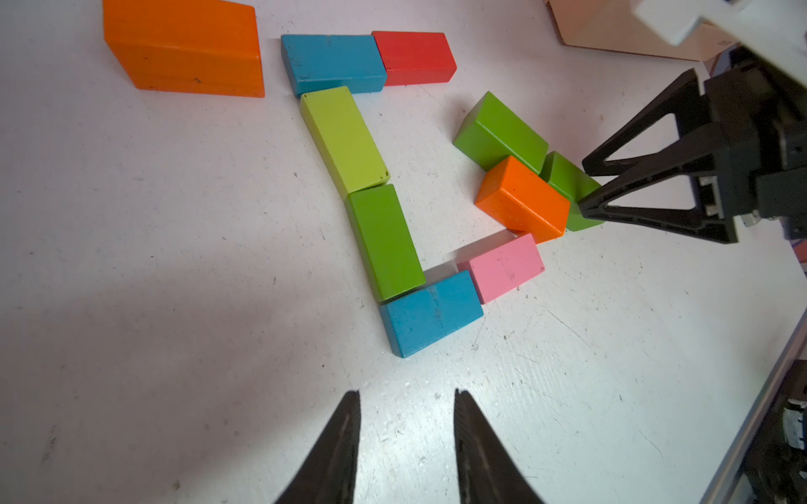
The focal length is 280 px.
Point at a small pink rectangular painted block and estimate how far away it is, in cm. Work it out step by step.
Pixel: (505, 266)
Opposite edges: (493, 249), (511, 289)
Span in the image = √((511 - 493)² + (289 - 249)²) = 44 px
True span ≈ 2.8 cm
Distance = focal length × true span / span in the image = 280 × 2.8 / 44 = 17.8 cm
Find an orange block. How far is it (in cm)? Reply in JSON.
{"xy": [183, 46], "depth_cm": 12.7}
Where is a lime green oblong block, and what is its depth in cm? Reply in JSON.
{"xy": [494, 135], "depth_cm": 19.2}
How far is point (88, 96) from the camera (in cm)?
13.5
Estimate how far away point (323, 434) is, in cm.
7.4
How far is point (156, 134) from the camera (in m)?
0.142
